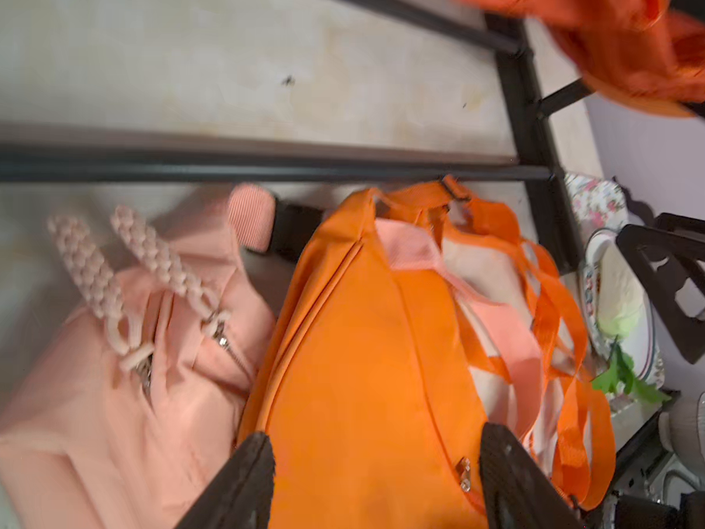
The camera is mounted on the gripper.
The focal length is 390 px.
gap fingertips the peach bag @ <108, 441> ... 5.4 in
